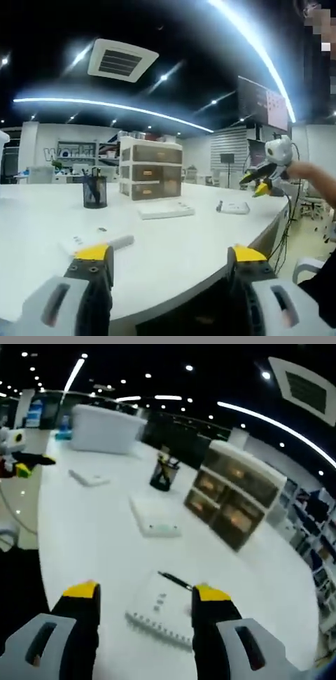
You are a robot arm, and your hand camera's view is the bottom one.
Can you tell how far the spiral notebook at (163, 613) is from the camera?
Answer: approximately 6.1 inches
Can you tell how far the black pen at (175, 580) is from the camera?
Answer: approximately 8.3 inches
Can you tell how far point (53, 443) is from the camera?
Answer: approximately 24.5 inches
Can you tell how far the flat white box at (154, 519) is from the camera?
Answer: approximately 12.5 inches
